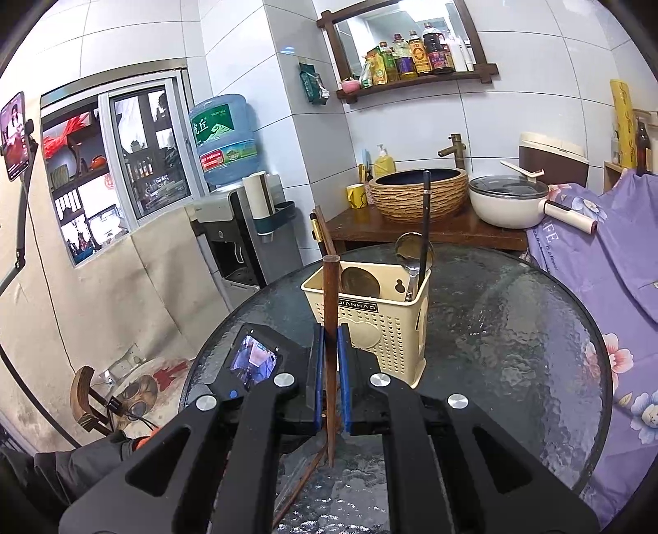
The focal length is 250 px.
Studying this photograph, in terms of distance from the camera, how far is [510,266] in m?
0.477

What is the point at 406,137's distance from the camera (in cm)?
103.8

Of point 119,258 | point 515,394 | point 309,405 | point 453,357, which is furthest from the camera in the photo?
point 119,258

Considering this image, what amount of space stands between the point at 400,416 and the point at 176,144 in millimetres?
1372

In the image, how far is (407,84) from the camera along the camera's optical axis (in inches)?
33.76

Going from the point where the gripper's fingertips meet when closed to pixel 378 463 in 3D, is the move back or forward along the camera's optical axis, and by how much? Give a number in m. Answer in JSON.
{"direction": "forward", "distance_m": 0.088}

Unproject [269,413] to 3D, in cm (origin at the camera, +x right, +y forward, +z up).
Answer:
(-1.7, 6.2, -4.2)

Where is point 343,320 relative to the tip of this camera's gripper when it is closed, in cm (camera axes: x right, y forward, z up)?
(1.6, 16.2, -2.8)

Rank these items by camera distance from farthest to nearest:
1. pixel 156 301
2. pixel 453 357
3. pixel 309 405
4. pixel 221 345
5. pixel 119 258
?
pixel 156 301
pixel 119 258
pixel 221 345
pixel 453 357
pixel 309 405

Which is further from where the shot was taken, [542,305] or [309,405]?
[542,305]

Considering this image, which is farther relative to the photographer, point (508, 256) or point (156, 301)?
point (156, 301)

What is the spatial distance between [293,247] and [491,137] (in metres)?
1.042

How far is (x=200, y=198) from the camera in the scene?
1037mm

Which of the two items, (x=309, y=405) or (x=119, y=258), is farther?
(x=119, y=258)

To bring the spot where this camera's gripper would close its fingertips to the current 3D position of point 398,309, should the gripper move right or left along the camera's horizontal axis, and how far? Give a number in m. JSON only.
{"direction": "right", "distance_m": 0.066}

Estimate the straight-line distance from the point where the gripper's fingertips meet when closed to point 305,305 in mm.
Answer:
429

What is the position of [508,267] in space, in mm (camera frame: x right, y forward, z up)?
(411, 477, -4)

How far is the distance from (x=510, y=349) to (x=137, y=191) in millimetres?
1372

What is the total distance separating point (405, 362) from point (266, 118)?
1.056 metres

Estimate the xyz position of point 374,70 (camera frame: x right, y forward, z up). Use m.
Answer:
(0.200, 0.864, 0.863)

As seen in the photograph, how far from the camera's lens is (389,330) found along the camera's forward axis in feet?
0.856

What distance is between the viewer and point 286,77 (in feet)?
2.637

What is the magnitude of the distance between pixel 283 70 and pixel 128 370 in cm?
145.9

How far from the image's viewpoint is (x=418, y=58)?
73.5 cm

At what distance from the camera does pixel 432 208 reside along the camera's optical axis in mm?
758

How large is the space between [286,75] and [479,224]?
916mm

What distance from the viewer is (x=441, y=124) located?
3.007ft
